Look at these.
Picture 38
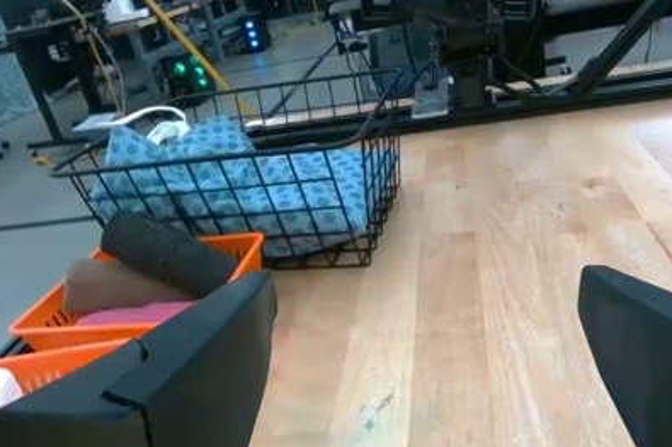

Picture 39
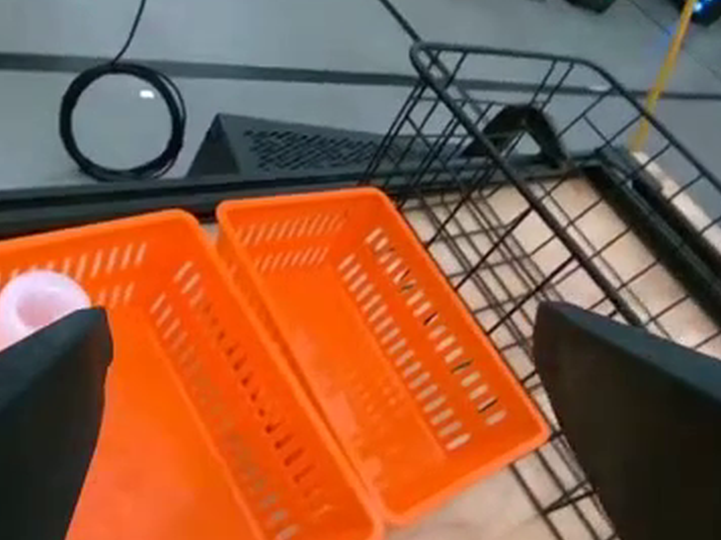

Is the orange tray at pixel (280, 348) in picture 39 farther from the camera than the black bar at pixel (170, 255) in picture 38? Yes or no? no
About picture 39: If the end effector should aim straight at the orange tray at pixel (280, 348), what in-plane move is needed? 0.4 centimeters left, 9.6 centimeters down
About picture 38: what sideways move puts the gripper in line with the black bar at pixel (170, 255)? 16.4 centimeters left
